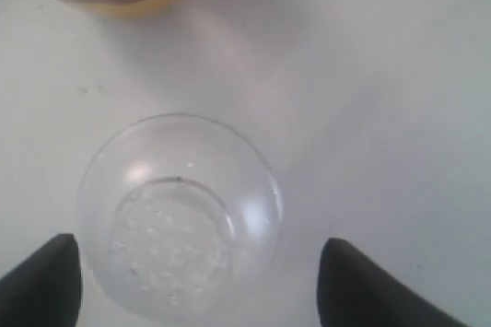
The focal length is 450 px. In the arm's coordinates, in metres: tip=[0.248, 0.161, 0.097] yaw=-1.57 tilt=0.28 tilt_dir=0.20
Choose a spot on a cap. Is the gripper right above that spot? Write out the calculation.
Cap: at (181, 216)
Where the gripper would land: (205, 218)
Gap right in the picture ≈ -0.012 m
Gap up in the picture ≈ 0.001 m
Picture right, in the arm's axes = (cos(yaw), sin(yaw)) = (cos(-1.57), sin(-1.57)) = (0.001, -1.000)
Picture up, in the arm's axes = (-sin(yaw), cos(yaw)) = (1.000, 0.001)
Move = gap right × picture right + gap up × picture up = -0.012 × (0.001, -1.000) + 0.001 × (1.000, 0.001) = (0.001, 0.012) m
Target = tip + move = (0.248, 0.161) + (0.001, 0.012) = (0.249, 0.173) m
Distance to move = √(0.001² + 0.012²) = 0.012 m
Lined up (within 0.02 m)? 0.012 < 0.02, so yes
